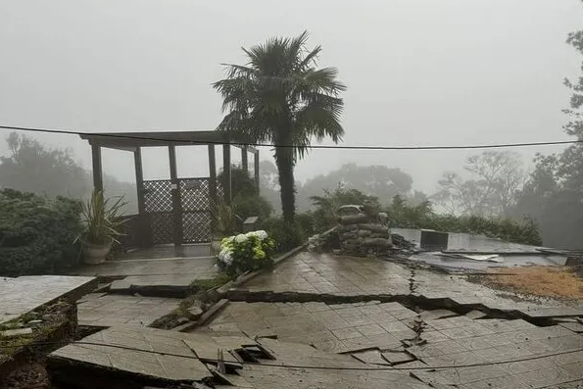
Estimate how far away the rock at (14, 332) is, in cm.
300.2
